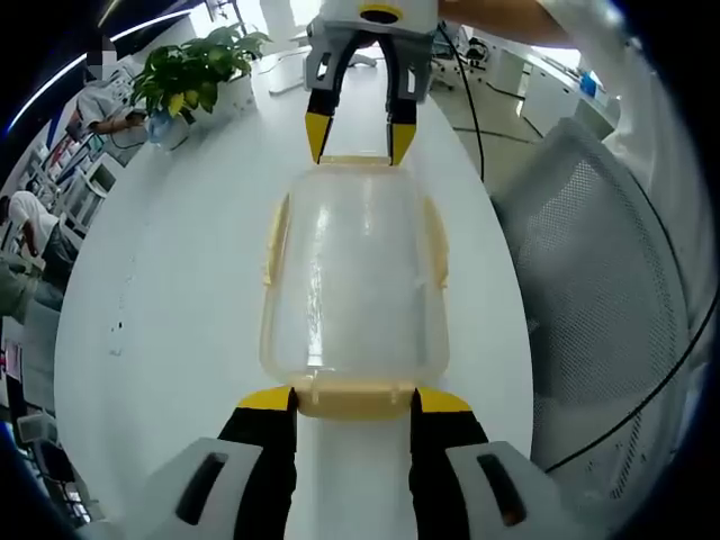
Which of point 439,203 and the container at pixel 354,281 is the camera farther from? point 439,203
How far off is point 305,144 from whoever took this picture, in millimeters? 363 mm
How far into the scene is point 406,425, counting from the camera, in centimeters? 18.2 cm
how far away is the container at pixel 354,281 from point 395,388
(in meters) 0.078 m
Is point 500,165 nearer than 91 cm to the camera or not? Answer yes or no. no
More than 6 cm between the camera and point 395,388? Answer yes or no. yes
